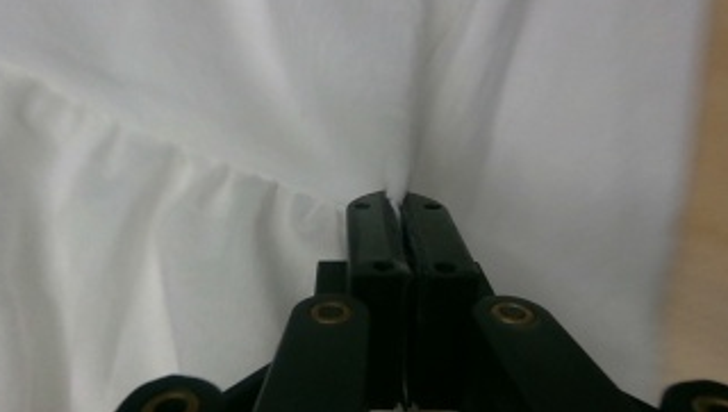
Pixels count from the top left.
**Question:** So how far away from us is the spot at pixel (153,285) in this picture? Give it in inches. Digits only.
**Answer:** 5.1

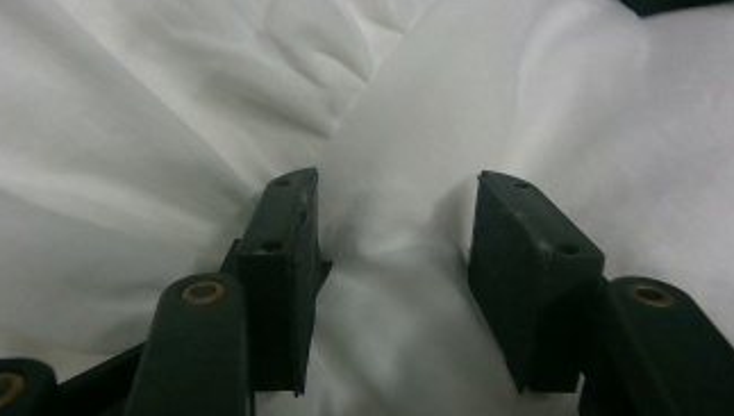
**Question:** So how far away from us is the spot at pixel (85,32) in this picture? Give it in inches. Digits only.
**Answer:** 4.5

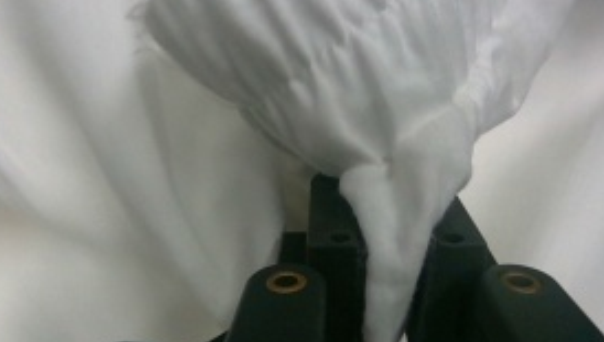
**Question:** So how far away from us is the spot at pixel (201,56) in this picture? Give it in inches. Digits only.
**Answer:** 3.6

